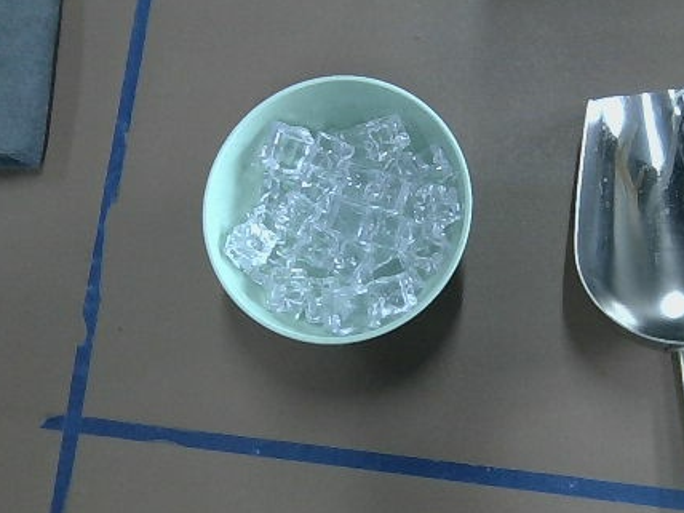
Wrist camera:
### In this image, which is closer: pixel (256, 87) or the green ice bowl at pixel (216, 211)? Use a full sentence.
Between pixel (256, 87) and the green ice bowl at pixel (216, 211), the one that comes first in depth is the green ice bowl at pixel (216, 211).

